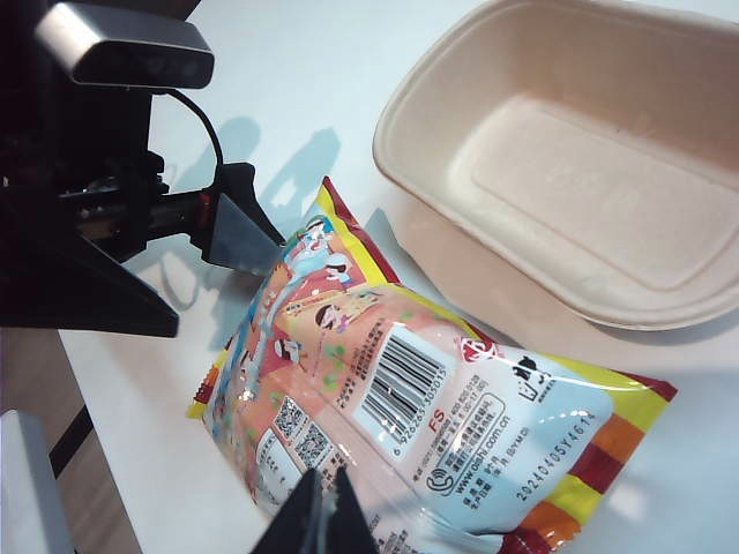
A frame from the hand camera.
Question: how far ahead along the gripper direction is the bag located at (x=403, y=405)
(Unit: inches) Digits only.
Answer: 2.2

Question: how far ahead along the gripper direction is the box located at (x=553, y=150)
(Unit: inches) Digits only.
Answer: 7.3

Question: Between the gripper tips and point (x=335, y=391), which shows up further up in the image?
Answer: point (x=335, y=391)

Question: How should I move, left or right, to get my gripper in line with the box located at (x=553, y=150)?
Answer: right

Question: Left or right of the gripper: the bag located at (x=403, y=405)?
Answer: right

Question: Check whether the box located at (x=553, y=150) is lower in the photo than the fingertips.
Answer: no

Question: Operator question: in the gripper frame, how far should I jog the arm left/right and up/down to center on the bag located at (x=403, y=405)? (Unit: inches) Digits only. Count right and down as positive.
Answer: 0.6, 1.5

